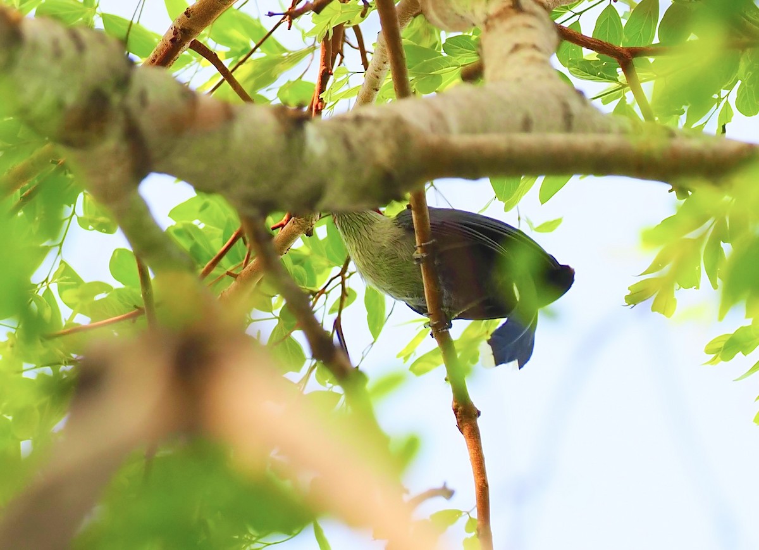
What is the distance between the camera and the reddish twig at (x=618, y=57)? Answer in a sentence. The camera is separated from the reddish twig at (x=618, y=57) by 903mm.
